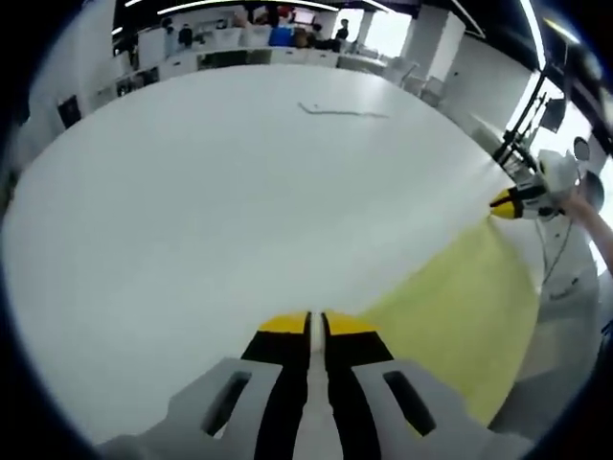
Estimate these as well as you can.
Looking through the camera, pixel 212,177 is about 0.216m away.
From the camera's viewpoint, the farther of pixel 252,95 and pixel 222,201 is pixel 252,95.
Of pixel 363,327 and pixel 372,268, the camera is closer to pixel 363,327.
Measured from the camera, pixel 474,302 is 0.168m away.
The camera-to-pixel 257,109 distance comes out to 0.346m.
